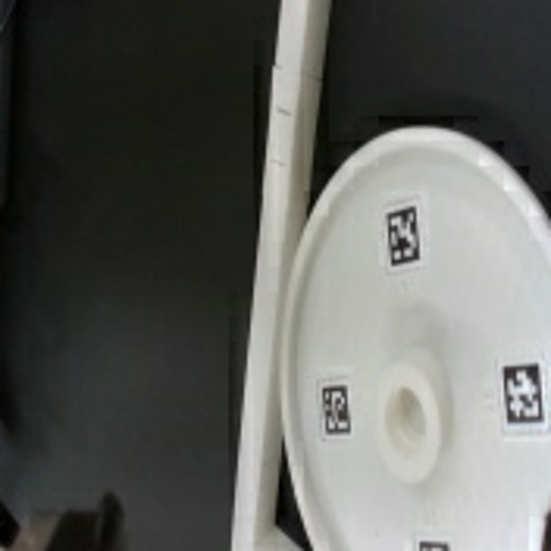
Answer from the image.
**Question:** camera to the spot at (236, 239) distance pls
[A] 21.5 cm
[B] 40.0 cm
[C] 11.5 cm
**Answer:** [B]

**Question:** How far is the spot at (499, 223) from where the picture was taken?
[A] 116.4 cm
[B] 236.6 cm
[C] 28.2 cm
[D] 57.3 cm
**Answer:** [C]

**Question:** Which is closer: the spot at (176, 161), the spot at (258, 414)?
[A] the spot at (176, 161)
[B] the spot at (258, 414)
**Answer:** [B]

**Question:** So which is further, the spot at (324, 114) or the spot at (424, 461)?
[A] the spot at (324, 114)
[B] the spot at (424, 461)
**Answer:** [A]

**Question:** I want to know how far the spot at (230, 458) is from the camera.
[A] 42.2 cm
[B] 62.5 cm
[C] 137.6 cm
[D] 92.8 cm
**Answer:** [A]

